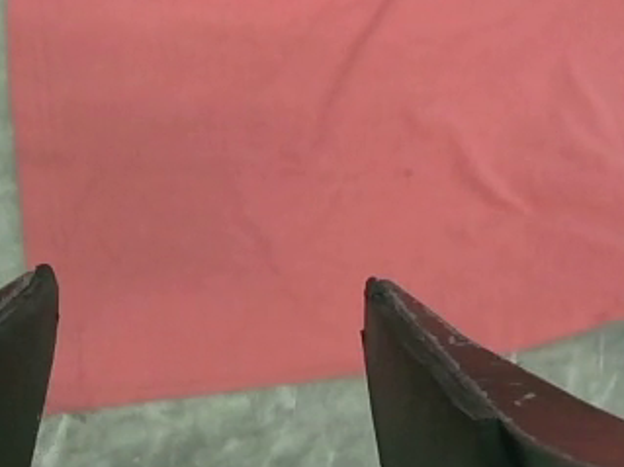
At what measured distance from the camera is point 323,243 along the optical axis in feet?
1.604

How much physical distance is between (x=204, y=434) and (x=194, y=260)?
3.93 inches

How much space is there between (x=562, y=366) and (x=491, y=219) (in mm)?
114

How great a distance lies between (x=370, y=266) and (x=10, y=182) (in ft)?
0.748

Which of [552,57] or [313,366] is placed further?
[552,57]

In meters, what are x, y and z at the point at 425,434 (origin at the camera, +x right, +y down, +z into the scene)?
(0.015, 0.027, 0.105)

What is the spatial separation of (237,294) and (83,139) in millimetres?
129

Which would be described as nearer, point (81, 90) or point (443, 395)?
point (443, 395)

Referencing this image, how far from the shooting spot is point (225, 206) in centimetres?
46.4

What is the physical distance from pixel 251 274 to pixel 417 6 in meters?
0.234

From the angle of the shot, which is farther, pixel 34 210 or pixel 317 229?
pixel 317 229

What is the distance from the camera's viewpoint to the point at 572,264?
0.574m

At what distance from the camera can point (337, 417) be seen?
1.563ft

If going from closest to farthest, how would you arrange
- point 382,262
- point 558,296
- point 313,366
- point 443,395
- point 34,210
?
point 443,395, point 34,210, point 313,366, point 382,262, point 558,296

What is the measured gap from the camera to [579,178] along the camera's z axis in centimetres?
59.0

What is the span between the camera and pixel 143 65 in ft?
1.488

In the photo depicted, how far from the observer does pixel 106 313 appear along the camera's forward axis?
0.423 metres

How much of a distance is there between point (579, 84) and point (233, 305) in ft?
1.089

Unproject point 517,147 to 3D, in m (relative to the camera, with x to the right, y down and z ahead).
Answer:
(0.148, -0.063, 0.569)

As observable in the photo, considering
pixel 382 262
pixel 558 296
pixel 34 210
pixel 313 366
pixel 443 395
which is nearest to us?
pixel 443 395

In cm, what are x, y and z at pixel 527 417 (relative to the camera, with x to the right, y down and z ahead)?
(2.3, 1.9, 8.4)

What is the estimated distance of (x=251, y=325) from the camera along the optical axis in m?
0.460

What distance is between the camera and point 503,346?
1.761 ft
